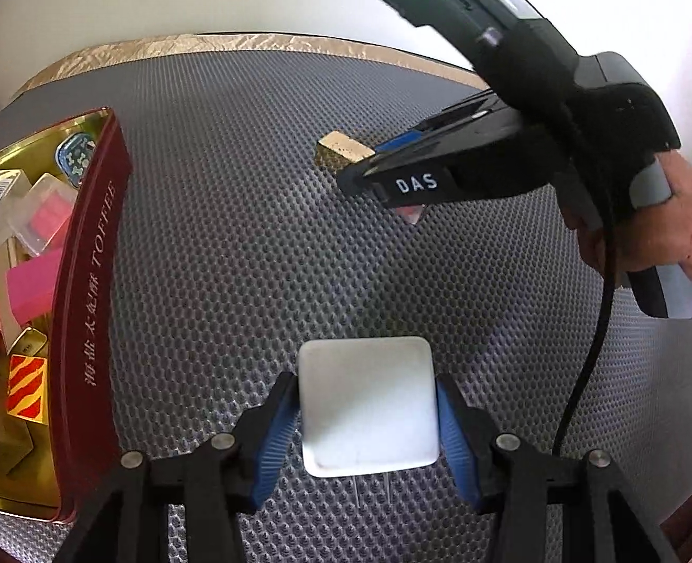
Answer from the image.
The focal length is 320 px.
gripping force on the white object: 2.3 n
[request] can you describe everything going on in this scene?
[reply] a gripper with black and blue jaws is holding a white square thing with two thin metal prongs over a grey textured surface. on the left there's a dark red box with a gold inside, filled with small colorful items. at the upper right a hand holds another black gripper marked das, near a small gold-colored block.
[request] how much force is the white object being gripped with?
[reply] 2.3 n
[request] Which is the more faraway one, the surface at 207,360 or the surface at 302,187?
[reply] surface at 302,187
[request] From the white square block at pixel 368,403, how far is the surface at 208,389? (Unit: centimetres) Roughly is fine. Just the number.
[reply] 7
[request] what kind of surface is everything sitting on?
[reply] it's a dark grey surface with a bumpy, dimpled texture.
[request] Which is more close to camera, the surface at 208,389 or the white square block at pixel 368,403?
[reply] white square block at pixel 368,403
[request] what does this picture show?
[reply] it shows two black grippers at work over a grey surface, one holding a white two-pronged object, with a red box of small items off to the left.
